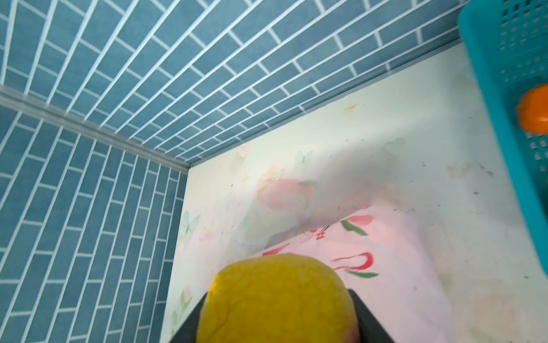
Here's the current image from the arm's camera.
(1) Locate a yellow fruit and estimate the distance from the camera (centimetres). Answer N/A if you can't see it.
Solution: (x=277, y=310), 6.6 cm
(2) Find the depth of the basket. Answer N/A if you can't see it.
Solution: approximately 24.4 cm
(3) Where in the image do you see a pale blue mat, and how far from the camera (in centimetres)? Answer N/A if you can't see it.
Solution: N/A
